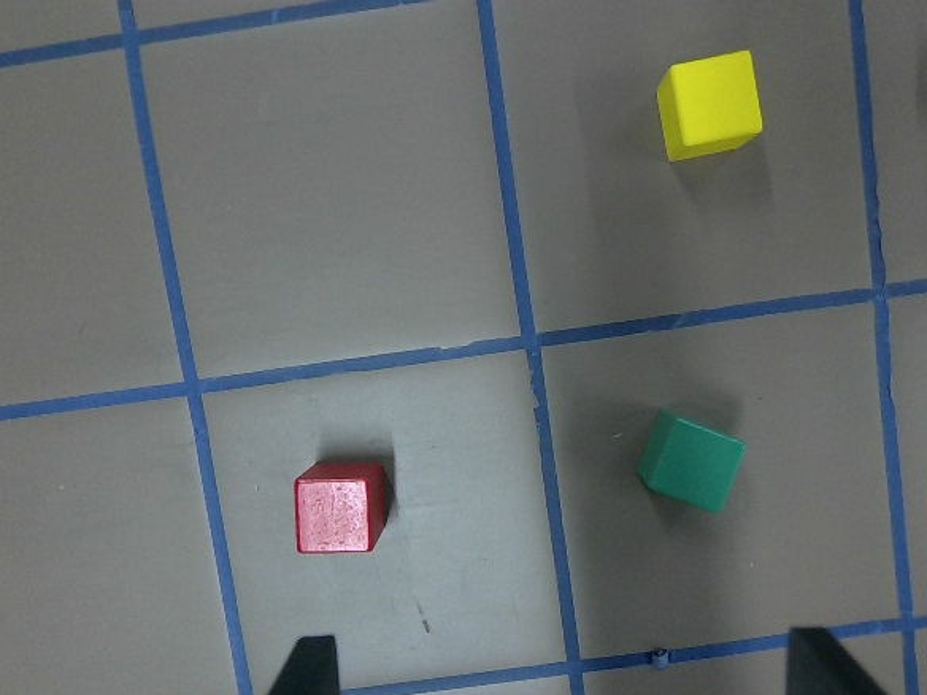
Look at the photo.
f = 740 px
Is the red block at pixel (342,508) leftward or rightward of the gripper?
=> Confirmed: left.
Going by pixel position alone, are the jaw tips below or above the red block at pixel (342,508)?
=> In the 2D image, the jaw tips are below the red block at pixel (342,508).
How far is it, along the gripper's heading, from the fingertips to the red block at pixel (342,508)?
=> About 30.8 cm.
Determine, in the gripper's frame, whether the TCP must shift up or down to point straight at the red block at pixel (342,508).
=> Move the gripper down.
